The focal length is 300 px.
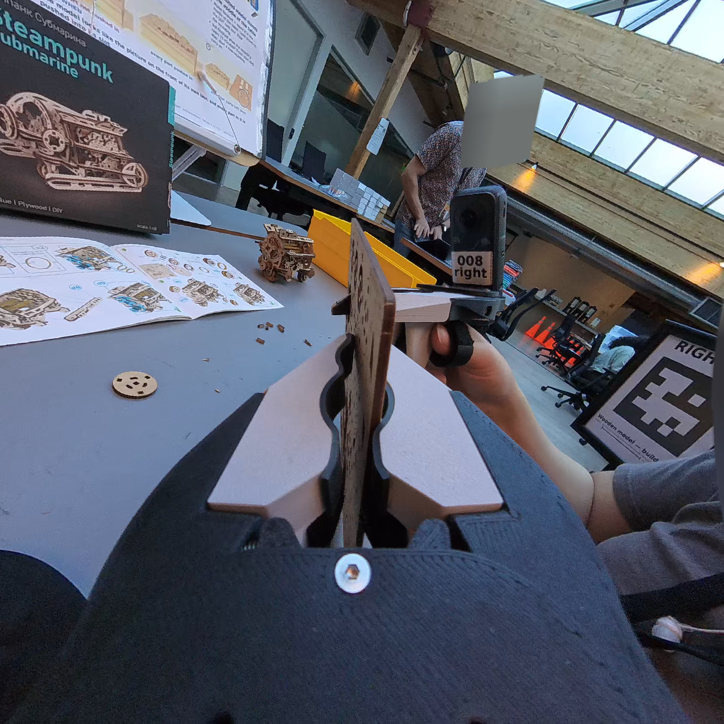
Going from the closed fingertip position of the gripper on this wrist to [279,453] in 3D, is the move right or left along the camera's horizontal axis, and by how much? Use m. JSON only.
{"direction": "left", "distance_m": 0.020}

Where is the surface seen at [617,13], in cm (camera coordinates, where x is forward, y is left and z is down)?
(400.2, -336.6, -459.3)

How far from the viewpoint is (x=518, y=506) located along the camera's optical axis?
0.06m

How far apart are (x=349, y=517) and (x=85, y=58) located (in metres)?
0.47

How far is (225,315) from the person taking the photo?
35.4cm

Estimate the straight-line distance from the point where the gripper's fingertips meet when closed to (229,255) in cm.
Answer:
43.8

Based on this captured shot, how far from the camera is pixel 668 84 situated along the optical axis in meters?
2.98

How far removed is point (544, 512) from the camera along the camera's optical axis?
6.3 cm

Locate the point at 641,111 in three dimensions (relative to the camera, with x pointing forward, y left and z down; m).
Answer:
(3.098, -2.851, -2.555)

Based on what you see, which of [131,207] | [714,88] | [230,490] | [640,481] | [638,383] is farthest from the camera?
[714,88]

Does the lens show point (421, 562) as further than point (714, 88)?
No

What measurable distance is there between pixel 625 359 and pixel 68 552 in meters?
4.28

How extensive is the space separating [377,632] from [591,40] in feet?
17.05

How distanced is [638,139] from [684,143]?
248.3 centimetres

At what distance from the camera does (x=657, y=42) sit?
2.97 metres

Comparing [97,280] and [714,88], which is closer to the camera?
[97,280]

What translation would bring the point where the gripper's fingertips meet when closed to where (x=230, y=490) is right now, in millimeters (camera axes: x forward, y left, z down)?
(-85, 29, 43)

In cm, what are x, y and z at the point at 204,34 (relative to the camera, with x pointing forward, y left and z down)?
(41.6, 21.6, -44.8)

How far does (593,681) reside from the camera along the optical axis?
0.04 metres

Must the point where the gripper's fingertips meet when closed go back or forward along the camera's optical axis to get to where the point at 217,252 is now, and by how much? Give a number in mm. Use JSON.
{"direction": "forward", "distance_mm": 332}

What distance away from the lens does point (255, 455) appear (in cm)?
7.5

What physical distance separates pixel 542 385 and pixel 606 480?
472.7 centimetres

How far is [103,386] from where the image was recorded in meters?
0.21

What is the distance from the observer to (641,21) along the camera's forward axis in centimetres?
381.8

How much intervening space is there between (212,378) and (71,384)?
8.9cm

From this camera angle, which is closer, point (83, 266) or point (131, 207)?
point (83, 266)

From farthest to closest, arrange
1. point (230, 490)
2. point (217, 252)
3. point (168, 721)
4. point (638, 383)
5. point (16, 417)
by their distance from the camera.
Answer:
point (638, 383) > point (217, 252) > point (16, 417) > point (230, 490) > point (168, 721)
